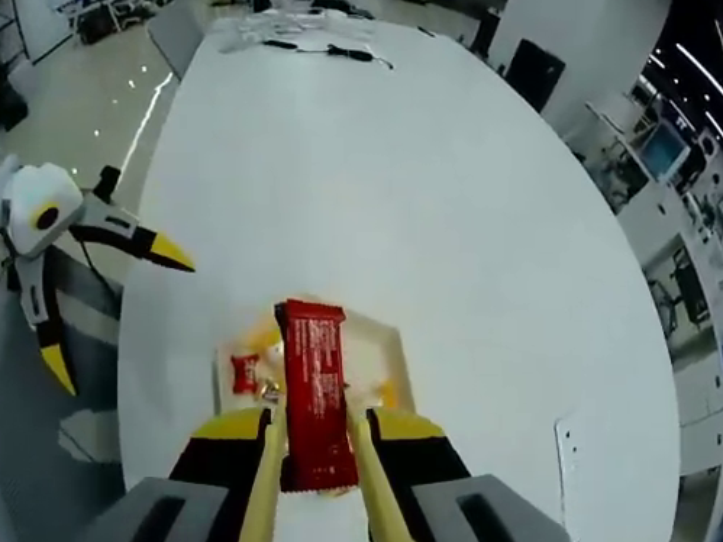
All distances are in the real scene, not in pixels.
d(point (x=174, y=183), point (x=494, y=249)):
21.3in
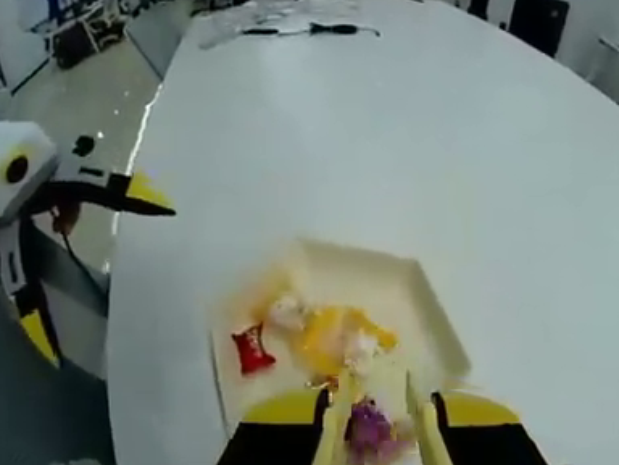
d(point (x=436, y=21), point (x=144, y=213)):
46.8in
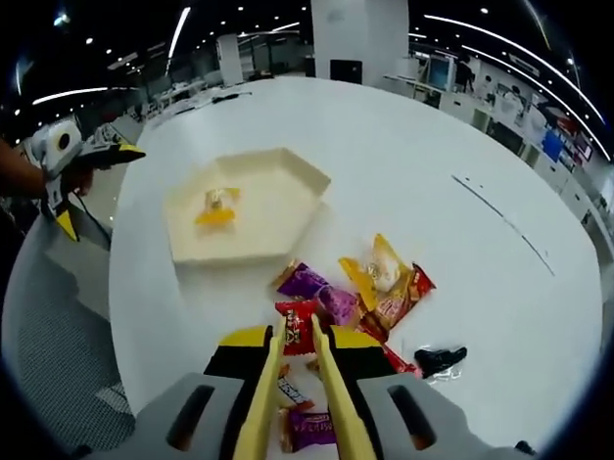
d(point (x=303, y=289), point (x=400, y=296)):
3.3in
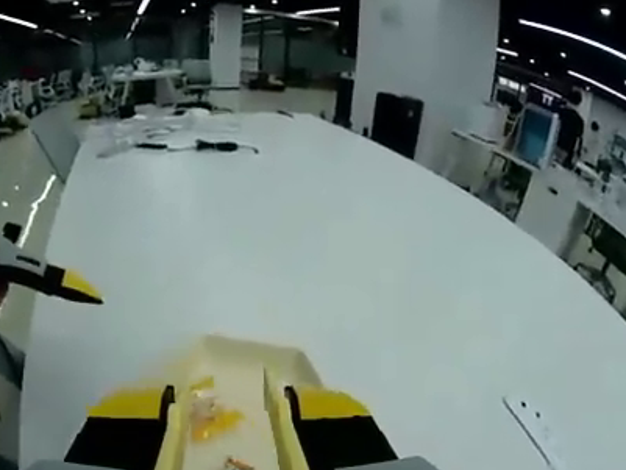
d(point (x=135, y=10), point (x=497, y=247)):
265.2in
